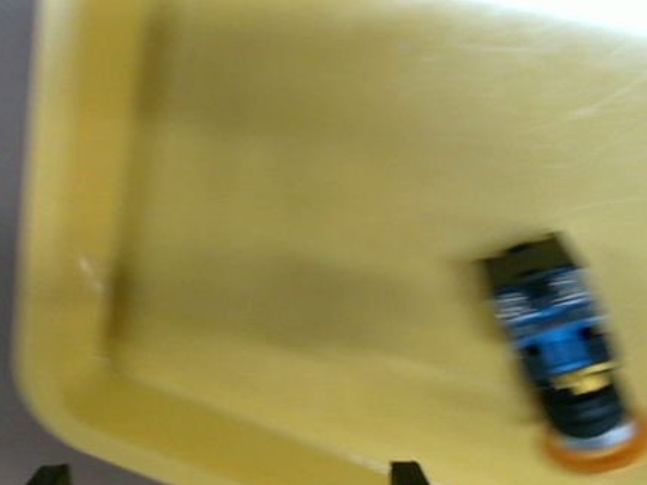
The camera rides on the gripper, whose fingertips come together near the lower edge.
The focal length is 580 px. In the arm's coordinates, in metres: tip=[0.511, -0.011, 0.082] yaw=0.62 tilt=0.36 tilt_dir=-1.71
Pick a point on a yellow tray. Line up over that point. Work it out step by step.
Yellow tray: at (311, 105)
Where the gripper would land: (291, 336)
Offset right in the image ≈ 0.007 m
Offset up in the image ≈ 0.093 m
Image right, in the arm's axes = (cos(yaw), sin(yaw)) = (cos(0.62), sin(0.62)) = (0.814, 0.581)
Image up, in the arm's axes = (-sin(yaw), cos(yaw)) = (-0.581, 0.814)
Move = offset right × image right + offset up × image up = 0.007 × (0.814, 0.581) + 0.093 × (-0.581, 0.814) = (-0.048, 0.080) m
Goal = tip + move = (0.511, -0.011) + (-0.048, 0.080) = (0.463, 0.069) m
Length of the move = √((-0.048)² + 0.080²) = 0.093 m
Lined up before the move (within 0.02 m)? 0.093 ≥ 0.02, so no
